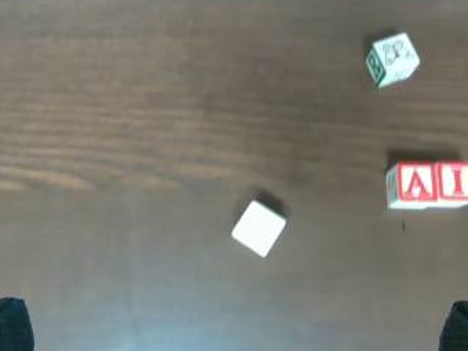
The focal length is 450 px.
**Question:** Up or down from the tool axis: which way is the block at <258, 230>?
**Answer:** It's down in the gripper's frame.

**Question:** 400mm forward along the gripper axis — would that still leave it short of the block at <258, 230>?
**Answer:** no

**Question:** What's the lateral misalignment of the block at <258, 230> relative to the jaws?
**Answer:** It's 0.8in right.

